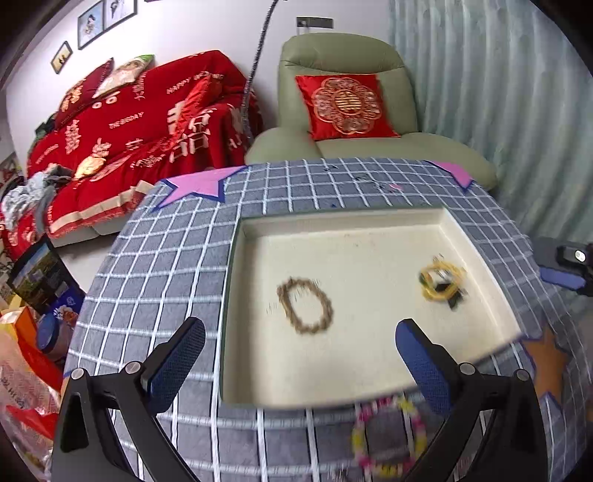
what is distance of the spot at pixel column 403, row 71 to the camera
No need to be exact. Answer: Around 28 in
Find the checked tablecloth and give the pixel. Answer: column 155, row 260
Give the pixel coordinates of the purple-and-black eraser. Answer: Not in frame
